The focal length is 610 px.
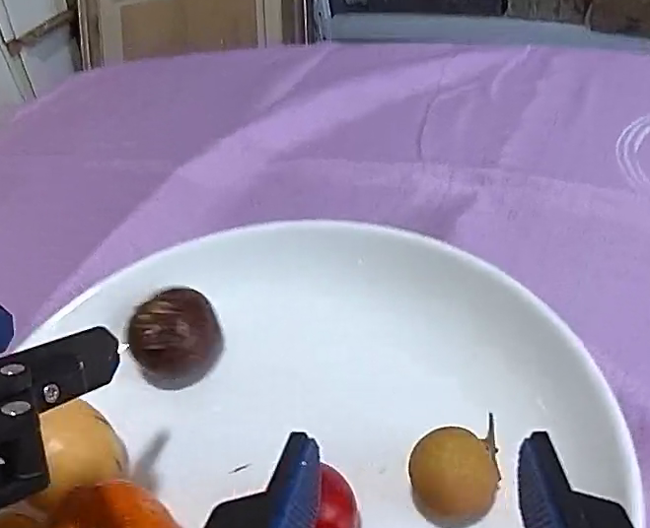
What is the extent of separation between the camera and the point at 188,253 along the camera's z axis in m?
0.28

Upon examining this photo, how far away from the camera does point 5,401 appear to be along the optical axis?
11.9 cm

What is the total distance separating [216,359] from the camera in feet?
0.84

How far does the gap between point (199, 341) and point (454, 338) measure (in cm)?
10.3

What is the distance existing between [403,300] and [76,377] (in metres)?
0.13

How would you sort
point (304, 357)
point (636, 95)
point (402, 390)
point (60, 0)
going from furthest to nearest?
1. point (60, 0)
2. point (636, 95)
3. point (304, 357)
4. point (402, 390)

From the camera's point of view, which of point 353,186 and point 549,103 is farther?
point 549,103

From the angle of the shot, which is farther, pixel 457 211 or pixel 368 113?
pixel 368 113

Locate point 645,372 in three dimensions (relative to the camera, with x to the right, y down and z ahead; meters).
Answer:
(0.126, 0.043, 0.214)

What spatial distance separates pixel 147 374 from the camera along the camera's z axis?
0.851 ft

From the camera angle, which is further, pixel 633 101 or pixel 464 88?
pixel 464 88

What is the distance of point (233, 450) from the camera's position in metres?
0.22

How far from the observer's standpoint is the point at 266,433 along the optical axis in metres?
0.23

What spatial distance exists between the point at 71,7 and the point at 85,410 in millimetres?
1542

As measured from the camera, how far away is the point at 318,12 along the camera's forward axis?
123.2cm

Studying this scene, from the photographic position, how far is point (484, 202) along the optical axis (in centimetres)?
31.8

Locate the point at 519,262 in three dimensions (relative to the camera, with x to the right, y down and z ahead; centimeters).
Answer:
(9.2, -0.1, 27.7)

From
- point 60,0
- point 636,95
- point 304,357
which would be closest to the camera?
point 304,357

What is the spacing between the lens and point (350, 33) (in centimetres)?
127.9

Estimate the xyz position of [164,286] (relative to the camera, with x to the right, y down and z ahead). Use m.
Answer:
(-0.074, 0.009, 0.272)

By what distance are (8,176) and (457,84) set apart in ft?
1.29

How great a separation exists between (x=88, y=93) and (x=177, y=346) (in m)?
0.47
